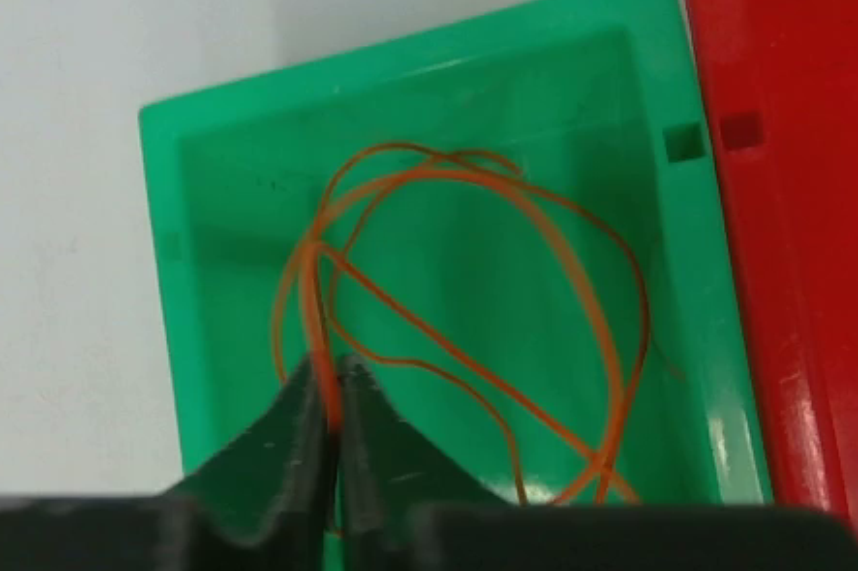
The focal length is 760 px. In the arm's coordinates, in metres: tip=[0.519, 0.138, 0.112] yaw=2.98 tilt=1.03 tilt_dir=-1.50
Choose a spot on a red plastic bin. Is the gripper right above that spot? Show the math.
Red plastic bin: at (822, 18)
Going straight down, the gripper lands at: (439, 364)
Offset right in the picture ≈ 0.096 m
Offset up in the picture ≈ 0.071 m
Picture right, in the arm's axes = (cos(yaw), sin(yaw)) = (cos(2.98), sin(2.98)) = (-0.987, 0.161)
Picture up, in the arm's axes = (-sin(yaw), cos(yaw)) = (-0.161, -0.987)
Move = offset right × picture right + offset up × picture up = 0.096 × (-0.987, 0.161) + 0.071 × (-0.161, -0.987) = (-0.106, -0.055) m
Target = tip + move = (0.519, 0.138) + (-0.106, -0.055) = (0.413, 0.083) m
Distance to move = √((-0.106)² + (-0.055)²) = 0.119 m
Lined up (within 0.02 m)? 0.119 ≥ 0.02, so no
